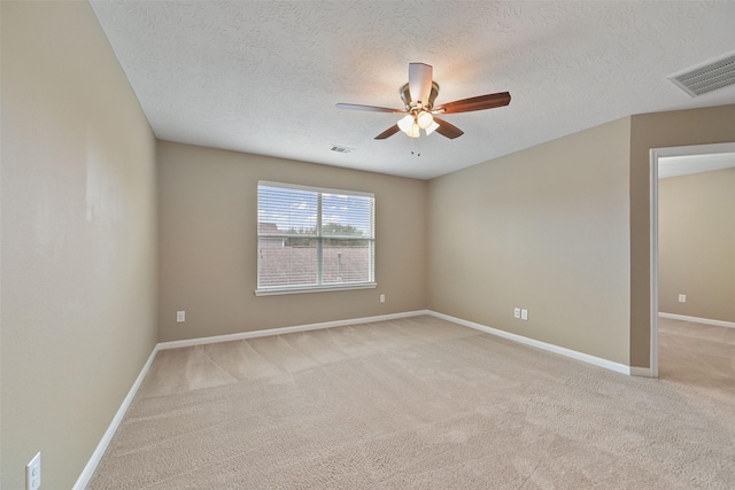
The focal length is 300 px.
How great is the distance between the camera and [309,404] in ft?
7.77

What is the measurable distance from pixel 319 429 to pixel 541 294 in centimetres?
303

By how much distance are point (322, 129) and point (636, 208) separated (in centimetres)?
320

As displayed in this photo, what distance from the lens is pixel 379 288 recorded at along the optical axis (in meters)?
5.11

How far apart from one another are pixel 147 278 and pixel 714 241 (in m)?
7.78

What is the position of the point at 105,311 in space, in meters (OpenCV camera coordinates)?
(-1.58, 0.40, 1.83)

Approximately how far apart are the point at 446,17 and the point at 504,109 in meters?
1.37

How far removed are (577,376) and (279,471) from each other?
273 centimetres

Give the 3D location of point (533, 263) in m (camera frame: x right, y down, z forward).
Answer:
(2.08, 0.23, 3.81)

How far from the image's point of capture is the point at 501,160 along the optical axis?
423cm

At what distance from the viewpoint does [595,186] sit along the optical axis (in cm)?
321

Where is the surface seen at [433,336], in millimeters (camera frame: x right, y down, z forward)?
(905, 1260, 4164)

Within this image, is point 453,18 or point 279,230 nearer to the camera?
point 453,18

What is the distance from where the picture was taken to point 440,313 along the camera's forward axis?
5.27m

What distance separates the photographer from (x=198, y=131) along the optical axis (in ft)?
10.8

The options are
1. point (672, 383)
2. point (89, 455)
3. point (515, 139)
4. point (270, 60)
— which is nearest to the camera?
point (89, 455)

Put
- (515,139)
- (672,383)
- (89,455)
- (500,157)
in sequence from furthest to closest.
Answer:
(500,157) > (515,139) > (672,383) > (89,455)

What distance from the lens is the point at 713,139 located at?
106 inches

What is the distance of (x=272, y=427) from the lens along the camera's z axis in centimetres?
206

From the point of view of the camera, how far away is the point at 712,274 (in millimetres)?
4730

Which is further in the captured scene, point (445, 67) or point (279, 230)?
point (279, 230)

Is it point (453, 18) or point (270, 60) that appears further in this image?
point (270, 60)

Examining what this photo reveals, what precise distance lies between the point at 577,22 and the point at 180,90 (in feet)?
9.18
